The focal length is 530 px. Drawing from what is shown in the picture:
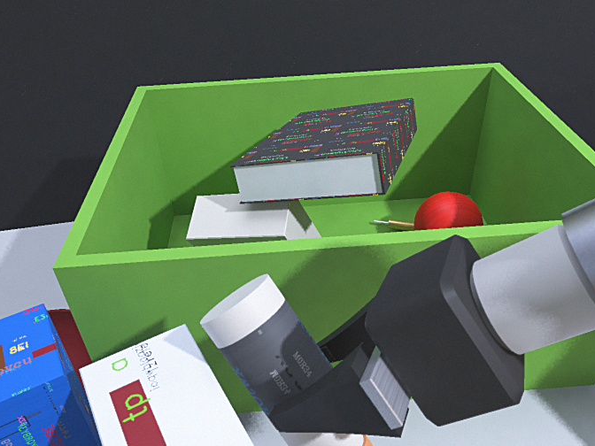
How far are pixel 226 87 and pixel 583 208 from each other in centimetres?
44.1

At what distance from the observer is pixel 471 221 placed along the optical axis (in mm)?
536

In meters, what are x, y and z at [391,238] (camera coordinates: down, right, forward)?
(0.010, 0.061, 0.343)

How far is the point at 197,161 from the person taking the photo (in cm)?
62.1

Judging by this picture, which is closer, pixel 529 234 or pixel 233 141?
pixel 529 234

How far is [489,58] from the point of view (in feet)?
2.741

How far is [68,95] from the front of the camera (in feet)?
2.474

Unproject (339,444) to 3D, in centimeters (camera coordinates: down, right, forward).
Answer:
(11.0, 2.1, 26.1)

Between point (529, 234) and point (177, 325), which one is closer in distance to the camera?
point (529, 234)

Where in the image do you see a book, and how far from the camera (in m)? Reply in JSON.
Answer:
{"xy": [329, 154], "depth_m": 0.388}

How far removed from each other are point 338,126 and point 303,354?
25.5cm

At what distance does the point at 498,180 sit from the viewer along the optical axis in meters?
0.584

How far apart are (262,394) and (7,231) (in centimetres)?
53.5

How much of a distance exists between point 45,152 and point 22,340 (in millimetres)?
584

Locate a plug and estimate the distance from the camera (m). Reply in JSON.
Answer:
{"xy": [397, 225], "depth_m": 0.616}

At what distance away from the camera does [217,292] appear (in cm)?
35.5

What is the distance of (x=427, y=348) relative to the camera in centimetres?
20.4

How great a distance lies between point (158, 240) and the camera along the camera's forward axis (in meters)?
0.574

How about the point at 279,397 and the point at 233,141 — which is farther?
the point at 233,141
